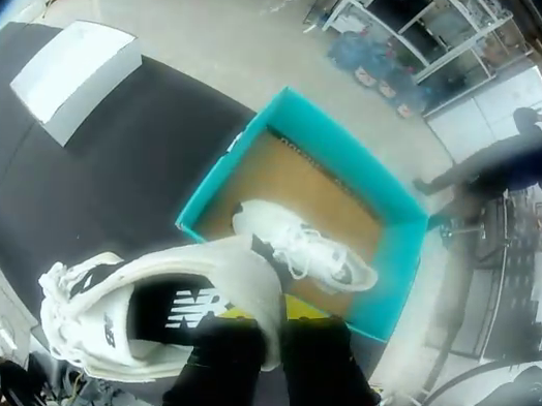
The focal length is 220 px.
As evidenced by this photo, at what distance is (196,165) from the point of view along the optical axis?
416mm

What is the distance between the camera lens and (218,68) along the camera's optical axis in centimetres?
138.2

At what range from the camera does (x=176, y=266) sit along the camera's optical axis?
0.104 meters

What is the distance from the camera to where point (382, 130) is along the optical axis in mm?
1766

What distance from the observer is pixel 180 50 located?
1.323 metres

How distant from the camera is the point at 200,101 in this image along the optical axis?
1.462 ft

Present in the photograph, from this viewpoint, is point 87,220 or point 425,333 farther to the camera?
point 425,333

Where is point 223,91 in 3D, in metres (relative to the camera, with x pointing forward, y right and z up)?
(1.354, -0.327, 0.779)

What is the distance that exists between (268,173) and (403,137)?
206.0 centimetres

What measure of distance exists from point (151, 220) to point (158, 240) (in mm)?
40

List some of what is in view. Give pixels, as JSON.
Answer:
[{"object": "shoe", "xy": [139, 312]}, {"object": "teal walls", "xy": [230, 159]}]

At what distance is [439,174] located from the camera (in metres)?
2.008

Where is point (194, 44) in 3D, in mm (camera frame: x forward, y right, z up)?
(1371, -626, 1312)

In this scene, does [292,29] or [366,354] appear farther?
[292,29]

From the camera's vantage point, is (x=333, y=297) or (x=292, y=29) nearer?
(x=333, y=297)

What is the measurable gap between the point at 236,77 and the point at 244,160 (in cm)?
129.4

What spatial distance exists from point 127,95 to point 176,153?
8.63 inches

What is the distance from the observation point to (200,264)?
0.343 feet
